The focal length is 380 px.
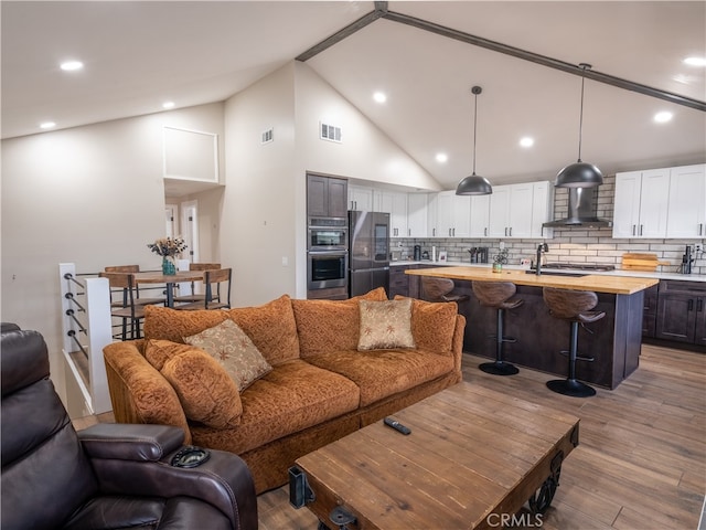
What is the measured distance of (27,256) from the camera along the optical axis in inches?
208

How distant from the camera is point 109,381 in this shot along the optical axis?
87.3 inches

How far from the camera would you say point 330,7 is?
3.81 m

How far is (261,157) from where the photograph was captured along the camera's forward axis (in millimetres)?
5875

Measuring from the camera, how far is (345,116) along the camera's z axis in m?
5.91

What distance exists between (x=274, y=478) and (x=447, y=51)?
4.63 m

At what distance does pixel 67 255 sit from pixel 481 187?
5.73 meters

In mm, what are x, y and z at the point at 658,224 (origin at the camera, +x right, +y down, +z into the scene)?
(4089, -540, 5152)

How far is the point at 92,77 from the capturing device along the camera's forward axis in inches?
144

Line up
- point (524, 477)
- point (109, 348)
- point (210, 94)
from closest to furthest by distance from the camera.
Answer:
point (524, 477) → point (109, 348) → point (210, 94)

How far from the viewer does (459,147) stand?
20.7ft

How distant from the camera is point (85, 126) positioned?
5609mm

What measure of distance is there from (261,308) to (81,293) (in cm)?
334

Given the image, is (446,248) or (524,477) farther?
(446,248)

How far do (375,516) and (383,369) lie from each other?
140cm

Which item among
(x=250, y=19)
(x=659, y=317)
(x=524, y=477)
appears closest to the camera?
(x=524, y=477)

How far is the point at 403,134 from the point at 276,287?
3.27 metres

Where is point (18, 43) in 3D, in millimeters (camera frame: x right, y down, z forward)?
(-2302, -1521, 2643)

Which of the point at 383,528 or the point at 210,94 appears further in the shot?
the point at 210,94

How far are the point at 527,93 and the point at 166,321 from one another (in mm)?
4801

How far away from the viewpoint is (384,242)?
260 inches

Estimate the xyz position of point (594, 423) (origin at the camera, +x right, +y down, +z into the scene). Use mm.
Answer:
(1804, 1185, 2877)
